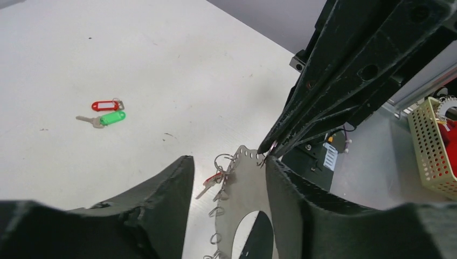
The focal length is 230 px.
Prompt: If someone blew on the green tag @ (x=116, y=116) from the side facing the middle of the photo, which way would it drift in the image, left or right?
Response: left

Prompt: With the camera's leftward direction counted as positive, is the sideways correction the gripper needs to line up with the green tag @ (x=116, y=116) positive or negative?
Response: positive

